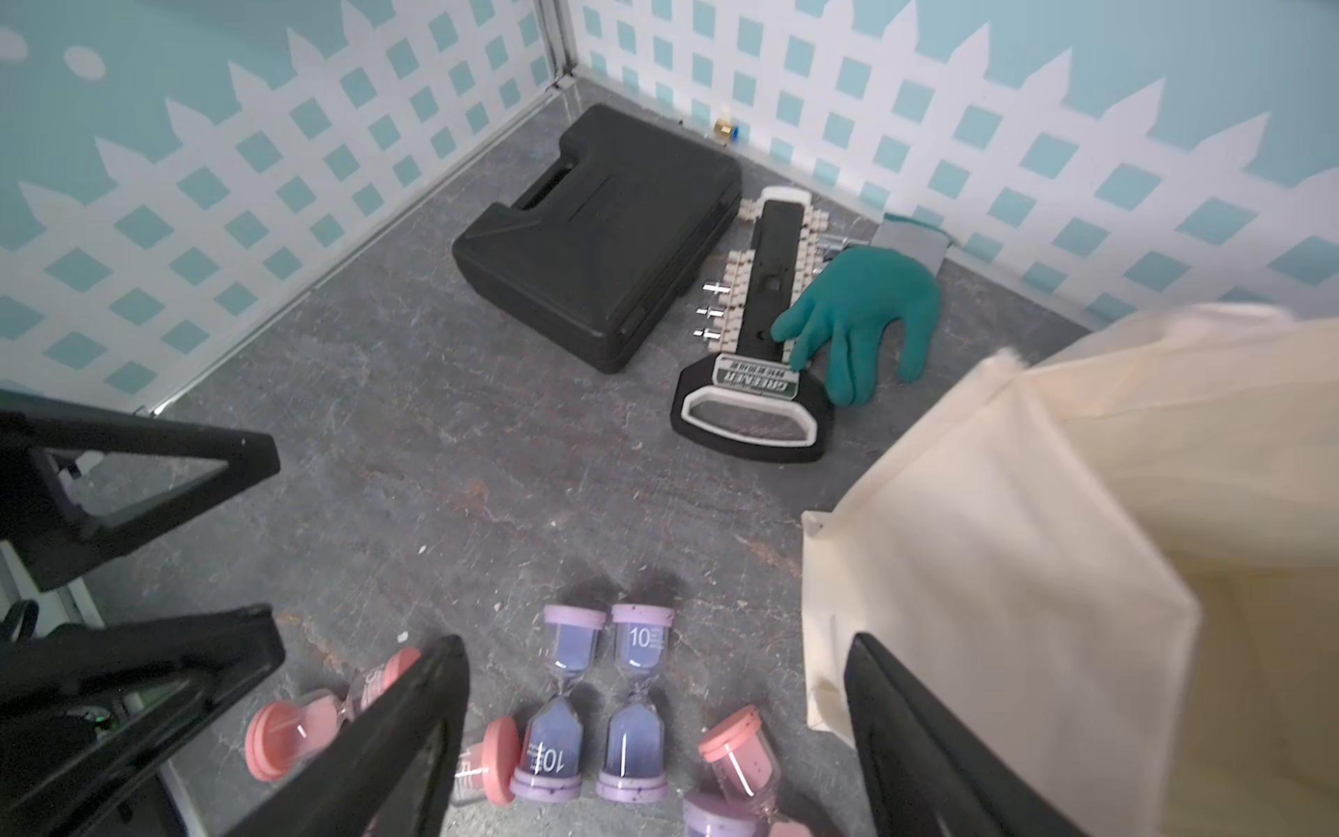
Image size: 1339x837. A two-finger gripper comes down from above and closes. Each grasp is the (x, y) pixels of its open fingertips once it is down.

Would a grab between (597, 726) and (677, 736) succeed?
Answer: Yes

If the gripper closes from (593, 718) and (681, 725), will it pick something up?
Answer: Yes

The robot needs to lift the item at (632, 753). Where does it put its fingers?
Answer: [[596, 669], [682, 672]]

